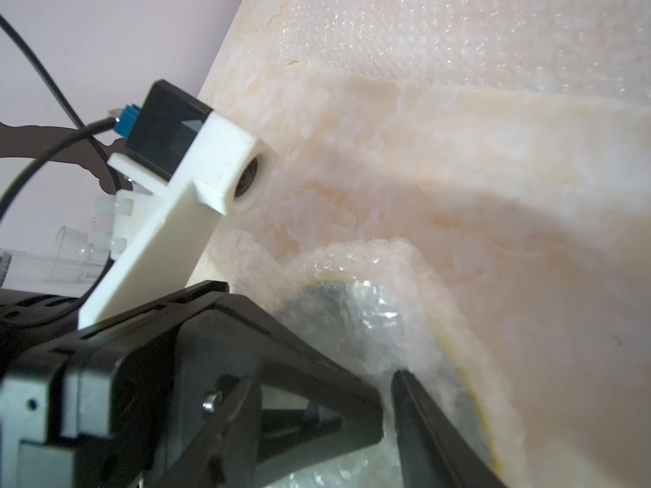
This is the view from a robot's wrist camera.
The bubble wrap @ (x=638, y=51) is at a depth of 12.3 cm.
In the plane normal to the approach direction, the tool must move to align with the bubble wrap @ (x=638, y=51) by 13.9 cm to the right and 10.3 cm up.
